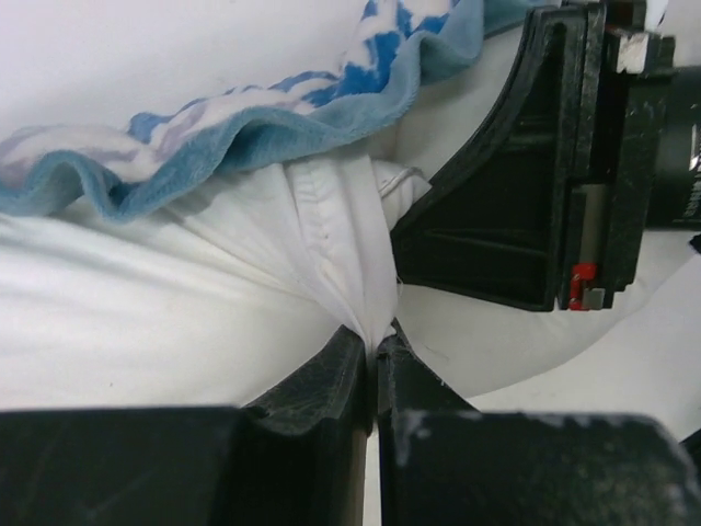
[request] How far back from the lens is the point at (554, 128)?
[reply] approx. 13.8 centimetres
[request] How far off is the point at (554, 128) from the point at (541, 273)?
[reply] approx. 5.4 centimetres
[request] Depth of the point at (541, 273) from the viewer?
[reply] approx. 16.8 centimetres
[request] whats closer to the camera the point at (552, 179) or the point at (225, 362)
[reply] the point at (552, 179)
